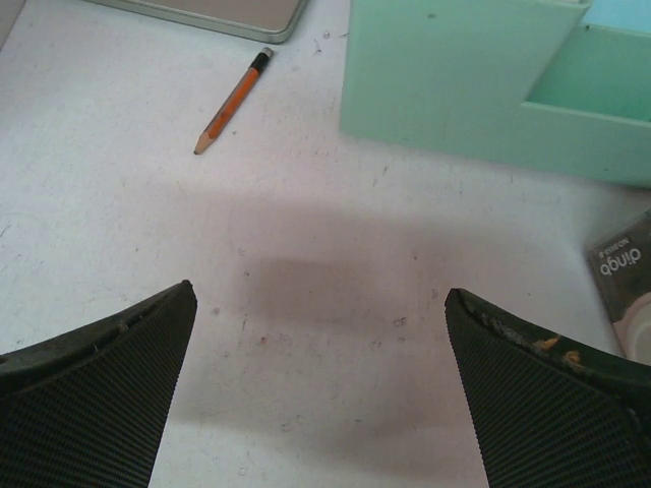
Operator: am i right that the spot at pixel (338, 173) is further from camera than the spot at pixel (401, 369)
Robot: yes
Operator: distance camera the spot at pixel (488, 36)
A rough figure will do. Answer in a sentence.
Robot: Judging by eye, the spot at pixel (488, 36) is 6 inches from the camera.
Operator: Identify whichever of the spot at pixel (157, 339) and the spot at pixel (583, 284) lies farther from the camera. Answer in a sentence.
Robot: When the spot at pixel (157, 339) and the spot at pixel (583, 284) are compared by camera distance, the farther is the spot at pixel (583, 284).
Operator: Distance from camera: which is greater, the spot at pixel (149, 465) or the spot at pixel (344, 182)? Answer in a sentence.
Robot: Between the spot at pixel (149, 465) and the spot at pixel (344, 182), the one lying at greater depth is the spot at pixel (344, 182).
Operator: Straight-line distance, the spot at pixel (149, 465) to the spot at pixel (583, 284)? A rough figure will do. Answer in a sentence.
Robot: From the spot at pixel (149, 465) to the spot at pixel (583, 284) it is 8 inches.
